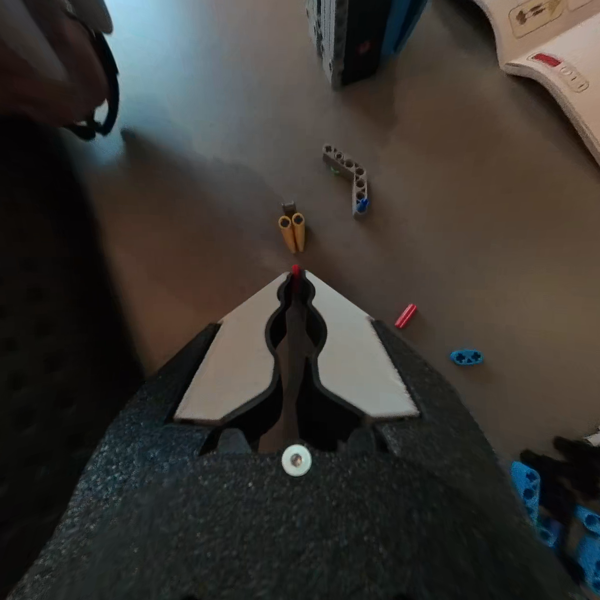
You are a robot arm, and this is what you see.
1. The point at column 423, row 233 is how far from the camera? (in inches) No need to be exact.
6 in or so.
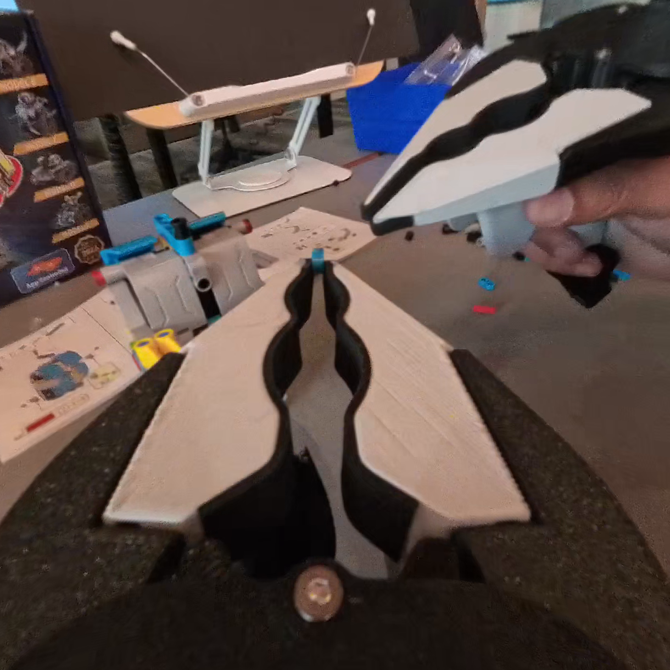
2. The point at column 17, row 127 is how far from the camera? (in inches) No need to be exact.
14 in or so.
